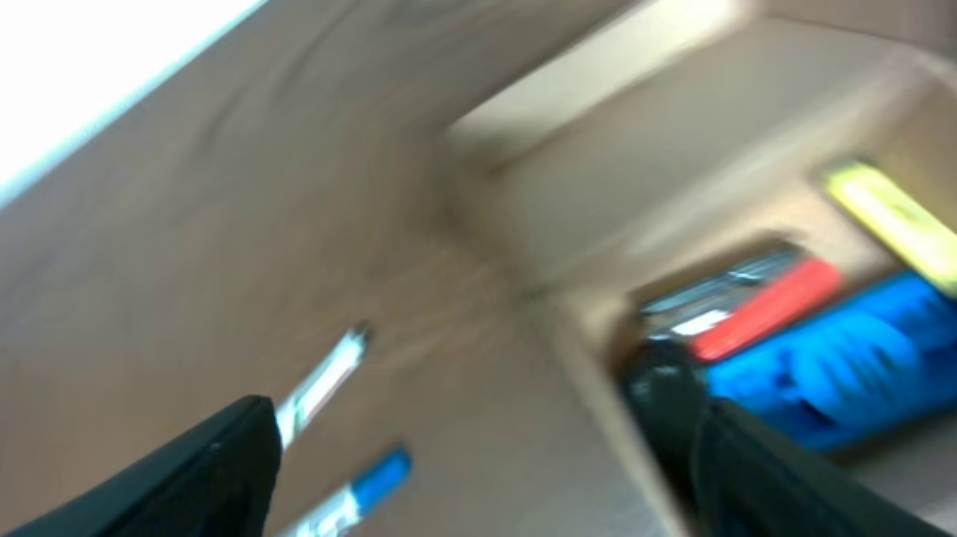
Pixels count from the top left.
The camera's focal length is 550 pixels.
- Seen in this image, does the gripper lie left or right of the yellow highlighter at [932, 248]?
- Left
- How should the gripper move sideways to get away from the blue case at [891, 359]: to the left or to the right?
- Left
- in the photo, does the blue case at [891, 359] have to go down or up to get to the yellow highlighter at [932, 248]?
- Up
